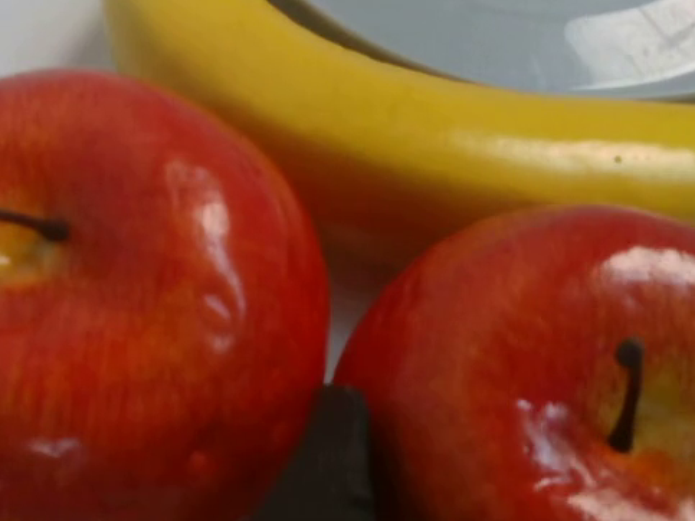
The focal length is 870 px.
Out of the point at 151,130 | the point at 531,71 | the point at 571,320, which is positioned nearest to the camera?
the point at 571,320

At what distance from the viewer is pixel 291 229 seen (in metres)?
0.129

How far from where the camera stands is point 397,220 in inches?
6.55

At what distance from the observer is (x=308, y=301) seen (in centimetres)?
12.7

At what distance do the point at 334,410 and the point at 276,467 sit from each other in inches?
0.97

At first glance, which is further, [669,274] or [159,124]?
[159,124]

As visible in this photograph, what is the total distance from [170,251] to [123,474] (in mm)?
29

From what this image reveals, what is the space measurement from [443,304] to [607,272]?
0.064 feet

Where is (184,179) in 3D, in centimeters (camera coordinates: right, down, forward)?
(-2.3, -1.1, 12.0)

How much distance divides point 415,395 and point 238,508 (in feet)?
0.115

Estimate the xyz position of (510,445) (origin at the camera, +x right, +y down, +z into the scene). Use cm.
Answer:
(1.8, 2.0, 9.6)

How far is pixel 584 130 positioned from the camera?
16.6 cm

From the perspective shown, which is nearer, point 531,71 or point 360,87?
point 360,87

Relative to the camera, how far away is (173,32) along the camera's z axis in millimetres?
172

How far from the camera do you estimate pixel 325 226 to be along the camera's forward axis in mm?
173

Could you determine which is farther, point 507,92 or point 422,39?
point 422,39

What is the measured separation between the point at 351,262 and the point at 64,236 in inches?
3.03

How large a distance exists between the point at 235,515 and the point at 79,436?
28 millimetres

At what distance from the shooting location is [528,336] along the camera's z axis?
102mm

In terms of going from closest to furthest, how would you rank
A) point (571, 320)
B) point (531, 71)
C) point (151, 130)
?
point (571, 320) < point (151, 130) < point (531, 71)

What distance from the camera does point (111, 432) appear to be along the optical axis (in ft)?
0.351

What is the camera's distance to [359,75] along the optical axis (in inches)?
6.54

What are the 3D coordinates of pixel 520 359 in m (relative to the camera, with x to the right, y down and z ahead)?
(0.020, 0.011, 0.101)
